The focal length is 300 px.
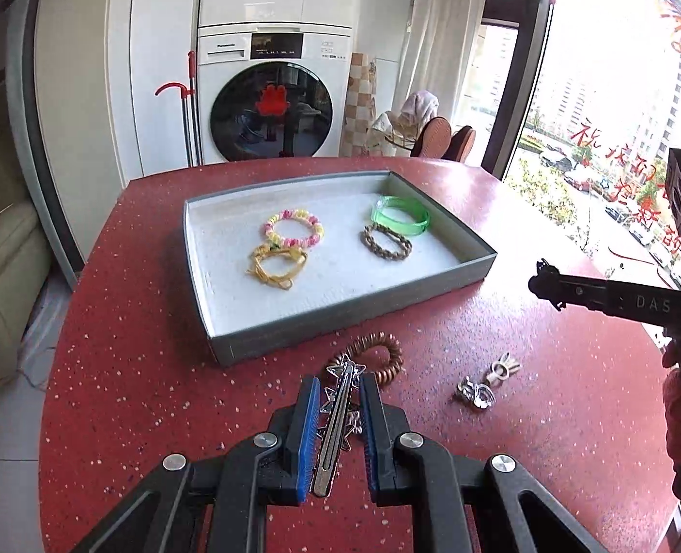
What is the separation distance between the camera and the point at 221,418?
170mm

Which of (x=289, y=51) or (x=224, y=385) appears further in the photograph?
(x=289, y=51)

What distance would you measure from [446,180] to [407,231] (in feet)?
0.84

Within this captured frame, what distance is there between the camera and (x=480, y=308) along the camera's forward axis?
0.902ft

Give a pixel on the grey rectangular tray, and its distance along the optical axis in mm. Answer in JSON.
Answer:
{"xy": [337, 321], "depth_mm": 225}

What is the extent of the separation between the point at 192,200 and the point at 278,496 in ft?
1.08

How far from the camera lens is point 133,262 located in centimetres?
27.4

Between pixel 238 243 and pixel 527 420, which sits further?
pixel 238 243

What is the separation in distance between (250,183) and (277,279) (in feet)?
0.76

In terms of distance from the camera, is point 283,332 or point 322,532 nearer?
point 322,532

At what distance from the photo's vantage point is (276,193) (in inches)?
14.04

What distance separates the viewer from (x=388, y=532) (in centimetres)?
12.5

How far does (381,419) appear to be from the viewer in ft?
0.27

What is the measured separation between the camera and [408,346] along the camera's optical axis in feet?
0.76

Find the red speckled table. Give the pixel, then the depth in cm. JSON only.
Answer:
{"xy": [143, 362], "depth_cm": 19.1}

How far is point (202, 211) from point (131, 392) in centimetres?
22.0

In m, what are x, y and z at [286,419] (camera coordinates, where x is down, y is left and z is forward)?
(0.045, 0.017, 0.086)

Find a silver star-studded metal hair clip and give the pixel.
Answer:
(339, 411)

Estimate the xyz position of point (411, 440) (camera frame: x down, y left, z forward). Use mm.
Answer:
(45, -20, 71)

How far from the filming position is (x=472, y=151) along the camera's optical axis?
1.10 meters
